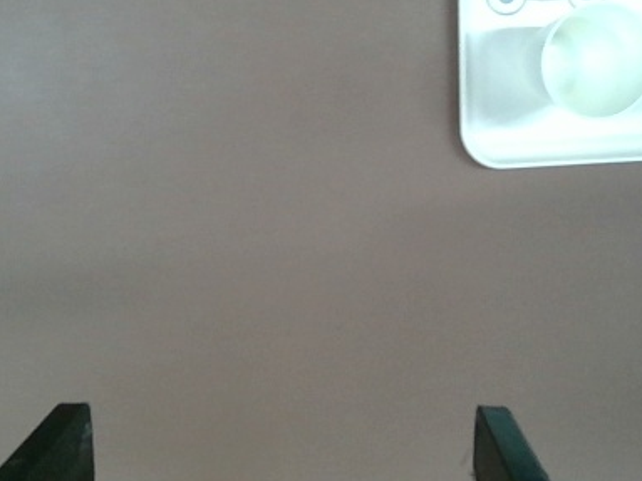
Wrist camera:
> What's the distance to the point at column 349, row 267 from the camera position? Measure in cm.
53.3 cm.
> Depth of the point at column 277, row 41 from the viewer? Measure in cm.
48.8 cm.
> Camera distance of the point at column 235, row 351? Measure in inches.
21.7 in.
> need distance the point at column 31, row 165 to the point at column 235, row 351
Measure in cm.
22.2 cm.
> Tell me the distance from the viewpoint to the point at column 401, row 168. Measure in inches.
20.2 in.
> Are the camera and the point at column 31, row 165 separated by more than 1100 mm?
Nope.
